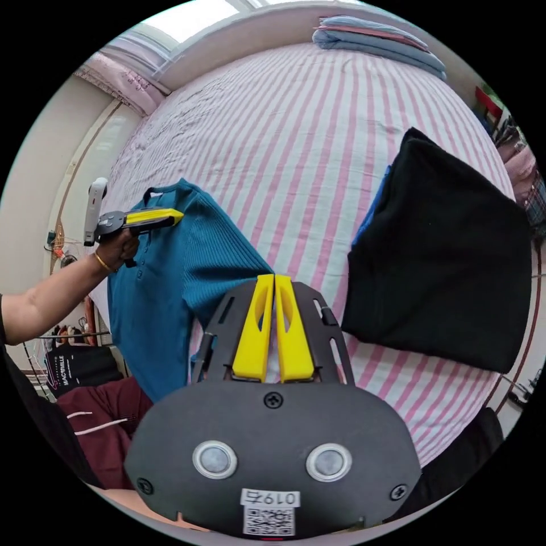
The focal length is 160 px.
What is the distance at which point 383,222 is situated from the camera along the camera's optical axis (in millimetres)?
131

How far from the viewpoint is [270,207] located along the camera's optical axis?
221 mm

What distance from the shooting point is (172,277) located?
286 mm

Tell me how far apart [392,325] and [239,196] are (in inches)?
10.80

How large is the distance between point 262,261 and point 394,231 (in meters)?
0.15

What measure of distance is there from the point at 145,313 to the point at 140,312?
31 millimetres

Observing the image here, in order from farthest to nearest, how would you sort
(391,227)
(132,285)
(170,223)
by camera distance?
1. (132,285)
2. (170,223)
3. (391,227)

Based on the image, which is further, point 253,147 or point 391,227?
point 253,147

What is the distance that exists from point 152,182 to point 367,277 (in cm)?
65.5

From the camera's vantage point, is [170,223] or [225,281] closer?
[225,281]

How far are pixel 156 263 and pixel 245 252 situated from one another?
0.26 meters

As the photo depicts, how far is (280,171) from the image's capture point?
220 mm

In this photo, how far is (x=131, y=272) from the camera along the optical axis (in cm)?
37.3

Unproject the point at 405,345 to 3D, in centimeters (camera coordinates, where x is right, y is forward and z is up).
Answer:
(12.4, 11.3, -6.5)

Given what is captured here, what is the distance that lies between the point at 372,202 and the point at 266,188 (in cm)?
15.5

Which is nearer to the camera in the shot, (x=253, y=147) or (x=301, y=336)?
(x=301, y=336)

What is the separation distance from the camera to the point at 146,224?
0.23 metres

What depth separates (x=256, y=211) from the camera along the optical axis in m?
0.23

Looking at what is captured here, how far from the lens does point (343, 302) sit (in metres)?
0.17

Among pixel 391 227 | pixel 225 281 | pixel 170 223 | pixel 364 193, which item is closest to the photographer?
pixel 391 227

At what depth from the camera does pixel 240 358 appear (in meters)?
0.06

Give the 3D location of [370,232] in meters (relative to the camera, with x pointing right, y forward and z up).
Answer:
(0.094, 0.138, 0.044)

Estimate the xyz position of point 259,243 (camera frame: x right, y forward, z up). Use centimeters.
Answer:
(-2.1, 22.2, 4.8)
